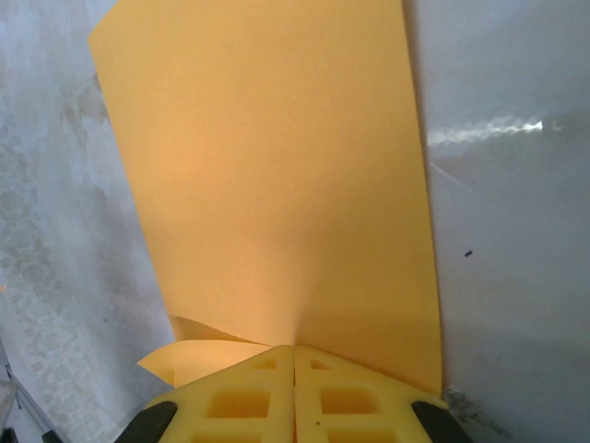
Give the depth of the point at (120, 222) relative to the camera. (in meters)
0.144 meters
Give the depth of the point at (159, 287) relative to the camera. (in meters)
0.135 meters
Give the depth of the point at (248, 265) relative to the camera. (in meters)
0.097 meters
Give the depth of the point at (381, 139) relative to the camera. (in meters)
0.064 meters
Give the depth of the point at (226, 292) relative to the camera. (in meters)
0.107 meters
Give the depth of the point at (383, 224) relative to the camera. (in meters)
0.068 meters
